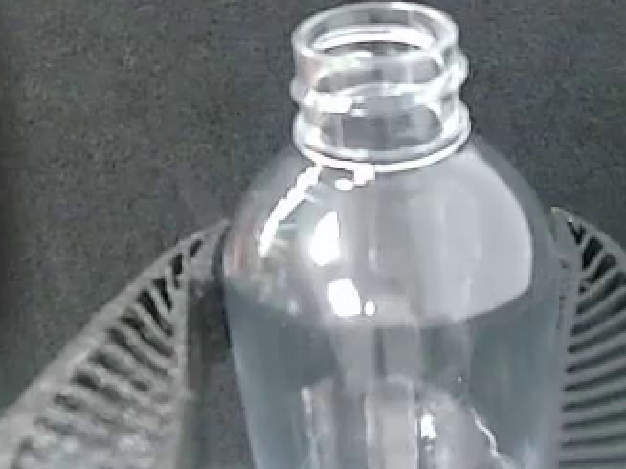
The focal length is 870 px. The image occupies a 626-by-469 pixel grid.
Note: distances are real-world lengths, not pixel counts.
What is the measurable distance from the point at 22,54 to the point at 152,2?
44 millimetres

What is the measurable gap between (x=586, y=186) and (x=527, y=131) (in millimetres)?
23

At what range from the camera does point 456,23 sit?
0.261m

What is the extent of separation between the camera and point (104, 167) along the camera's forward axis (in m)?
0.264

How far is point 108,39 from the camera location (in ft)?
0.920

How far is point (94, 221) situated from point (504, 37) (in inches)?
5.24

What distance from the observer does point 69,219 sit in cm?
26.0

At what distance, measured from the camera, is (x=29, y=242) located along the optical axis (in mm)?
259

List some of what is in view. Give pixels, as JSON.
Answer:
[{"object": "uncapped bottle", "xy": [381, 96]}]

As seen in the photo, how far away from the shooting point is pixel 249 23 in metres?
0.274

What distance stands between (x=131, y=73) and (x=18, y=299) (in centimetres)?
7.5

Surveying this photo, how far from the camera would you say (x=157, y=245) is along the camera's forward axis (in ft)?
0.825

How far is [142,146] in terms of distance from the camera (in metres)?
0.264

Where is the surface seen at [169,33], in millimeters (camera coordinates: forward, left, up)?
(278, 46, 64)

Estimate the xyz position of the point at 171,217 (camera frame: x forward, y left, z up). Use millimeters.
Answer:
(255, 41, 5)
